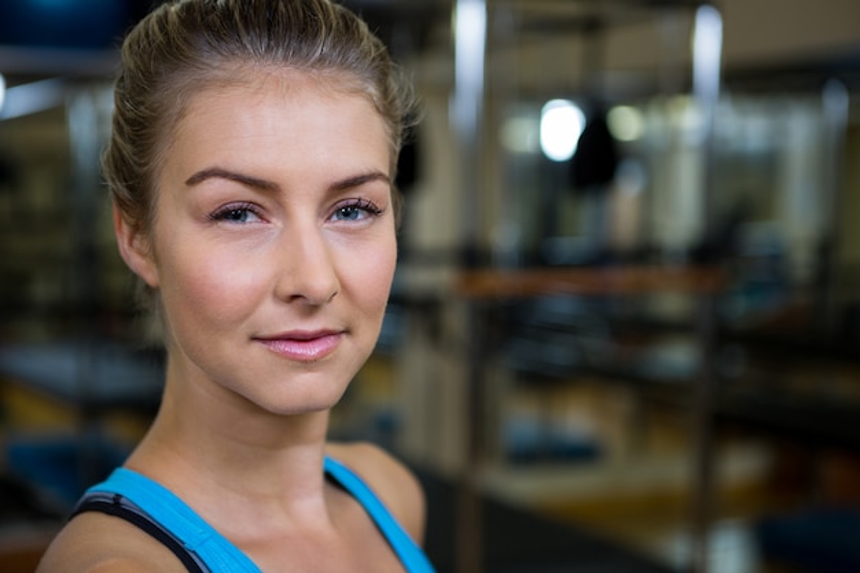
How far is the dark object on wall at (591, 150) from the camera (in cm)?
308.6
